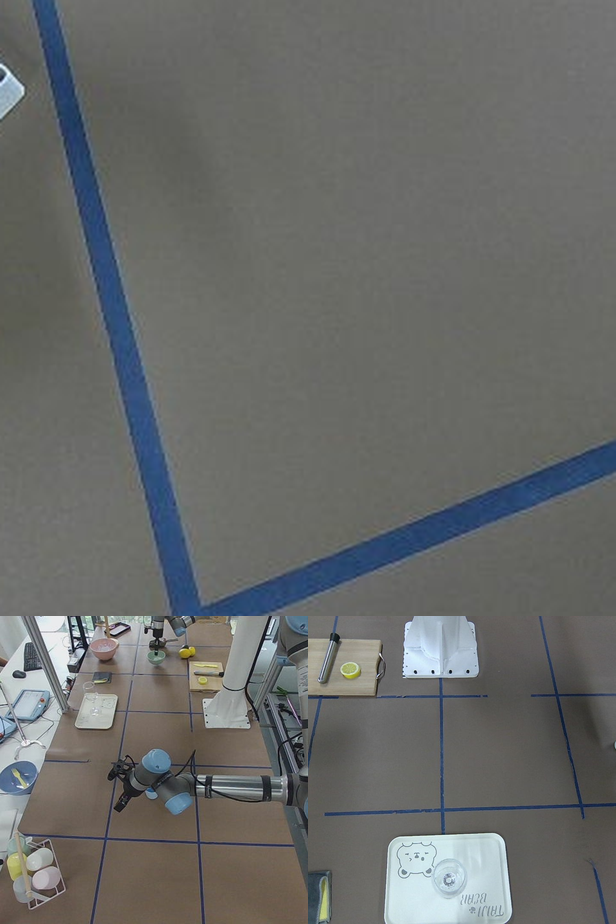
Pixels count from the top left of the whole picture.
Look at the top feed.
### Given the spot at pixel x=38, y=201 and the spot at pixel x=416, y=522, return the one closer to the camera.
the spot at pixel x=416, y=522

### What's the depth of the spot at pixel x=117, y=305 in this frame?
I'd estimate 40.6 cm.

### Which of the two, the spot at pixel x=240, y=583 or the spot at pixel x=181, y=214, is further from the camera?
The spot at pixel x=181, y=214, it's more distant.

